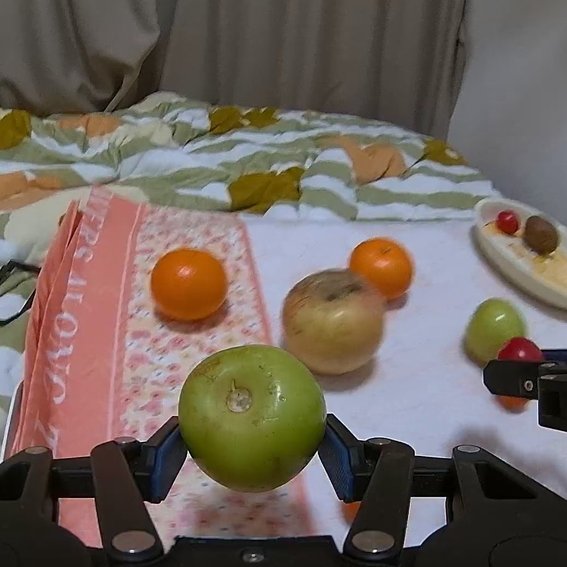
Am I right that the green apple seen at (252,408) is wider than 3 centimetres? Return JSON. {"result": true}
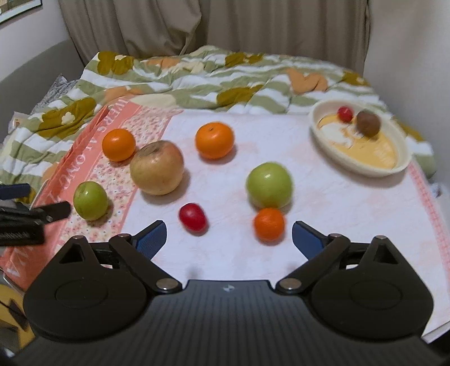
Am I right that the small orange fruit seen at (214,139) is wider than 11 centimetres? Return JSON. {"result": false}
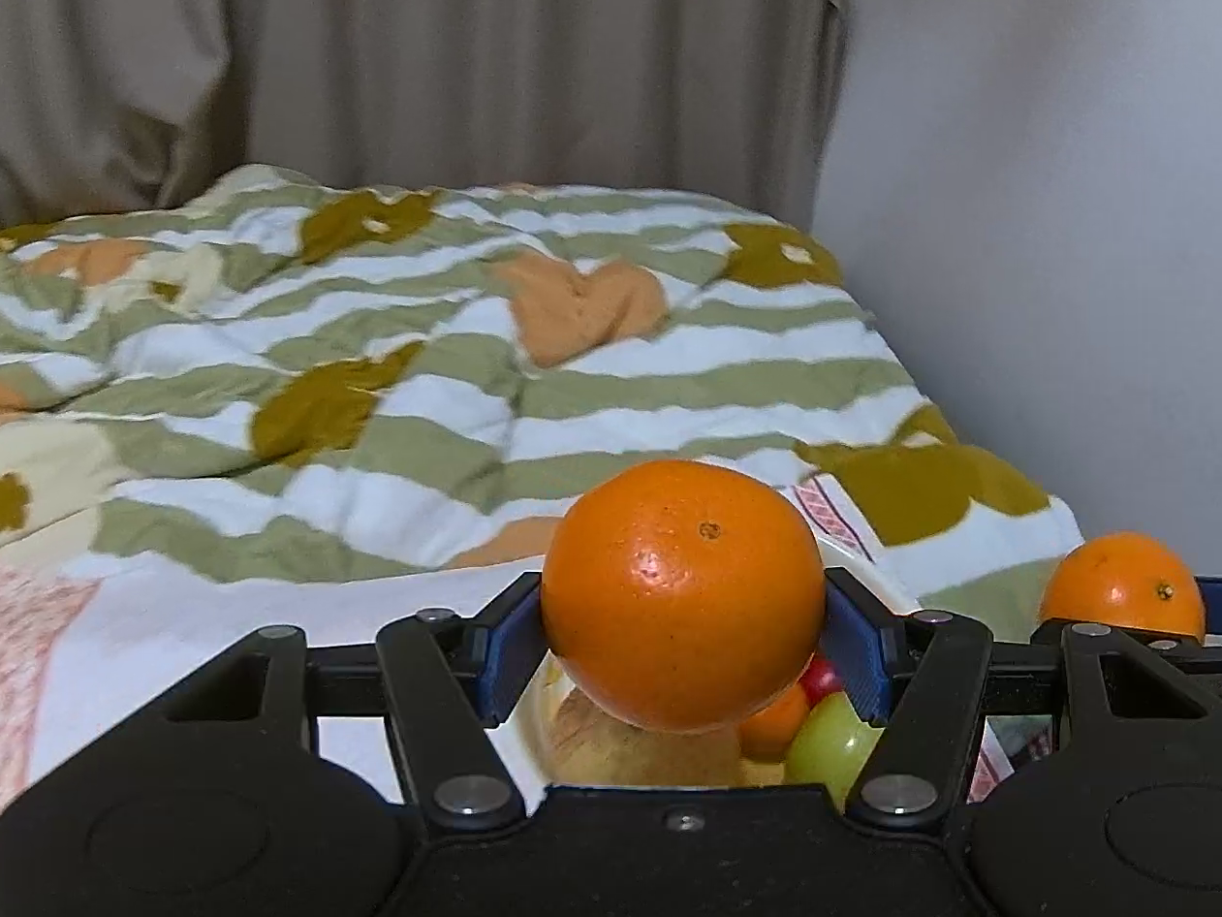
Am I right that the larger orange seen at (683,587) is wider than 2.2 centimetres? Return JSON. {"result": true}
